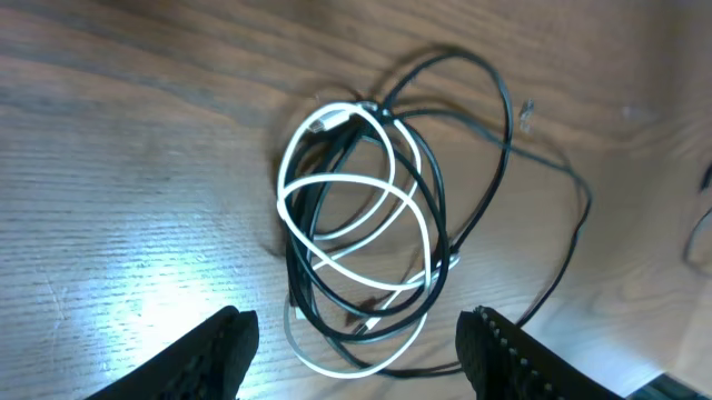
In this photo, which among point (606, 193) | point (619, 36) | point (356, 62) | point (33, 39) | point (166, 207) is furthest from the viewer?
point (606, 193)

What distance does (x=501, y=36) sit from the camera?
259mm

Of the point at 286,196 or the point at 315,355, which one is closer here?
the point at 286,196

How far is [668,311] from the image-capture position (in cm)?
65.5

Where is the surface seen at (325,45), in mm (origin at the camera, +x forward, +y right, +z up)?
(196, -18, 85)

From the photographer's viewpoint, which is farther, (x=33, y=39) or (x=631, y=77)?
(x=631, y=77)

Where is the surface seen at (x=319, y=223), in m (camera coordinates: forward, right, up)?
(0.227, -0.024, -0.015)

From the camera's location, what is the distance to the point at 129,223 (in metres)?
0.173

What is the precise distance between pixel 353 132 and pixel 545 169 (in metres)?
0.213

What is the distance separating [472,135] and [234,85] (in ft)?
0.574

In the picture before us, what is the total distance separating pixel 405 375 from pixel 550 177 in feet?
0.740

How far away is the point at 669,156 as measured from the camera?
1.523 feet

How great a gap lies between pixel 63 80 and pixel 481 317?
17.9cm

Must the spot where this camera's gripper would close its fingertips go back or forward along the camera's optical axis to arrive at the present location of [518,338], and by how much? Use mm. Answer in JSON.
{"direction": "back", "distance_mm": 20}

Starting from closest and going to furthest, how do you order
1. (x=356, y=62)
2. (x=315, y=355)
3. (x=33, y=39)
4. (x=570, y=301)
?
(x=33, y=39), (x=356, y=62), (x=315, y=355), (x=570, y=301)

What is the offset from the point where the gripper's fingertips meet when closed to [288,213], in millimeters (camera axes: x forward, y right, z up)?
(105, -38, 26)

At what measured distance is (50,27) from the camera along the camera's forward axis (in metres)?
0.140

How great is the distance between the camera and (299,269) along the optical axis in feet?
0.730

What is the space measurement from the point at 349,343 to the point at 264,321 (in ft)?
0.208

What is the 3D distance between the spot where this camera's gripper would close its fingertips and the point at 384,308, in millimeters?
189

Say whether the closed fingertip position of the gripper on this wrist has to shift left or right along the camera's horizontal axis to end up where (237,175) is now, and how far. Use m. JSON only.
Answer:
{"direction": "left", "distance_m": 0.063}

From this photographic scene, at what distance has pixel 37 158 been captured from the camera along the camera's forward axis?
0.149 m

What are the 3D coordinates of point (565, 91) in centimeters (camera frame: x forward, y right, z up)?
(31.5, 18.2, 9.6)

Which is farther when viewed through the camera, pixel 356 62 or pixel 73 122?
pixel 356 62

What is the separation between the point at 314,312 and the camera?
232 mm

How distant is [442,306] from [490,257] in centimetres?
6.4

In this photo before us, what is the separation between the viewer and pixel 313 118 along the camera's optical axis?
0.637 feet
